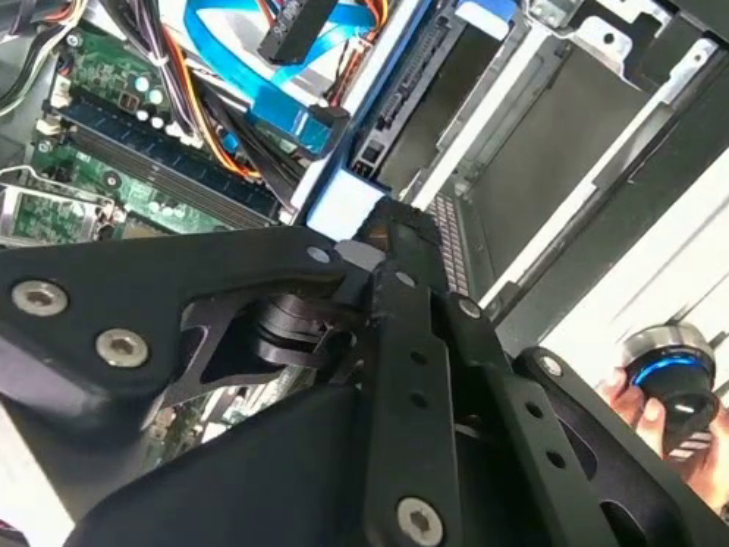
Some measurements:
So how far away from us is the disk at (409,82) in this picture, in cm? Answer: 19.0 cm
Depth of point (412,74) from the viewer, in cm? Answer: 18.9 cm
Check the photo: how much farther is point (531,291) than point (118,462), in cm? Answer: 13.7 cm
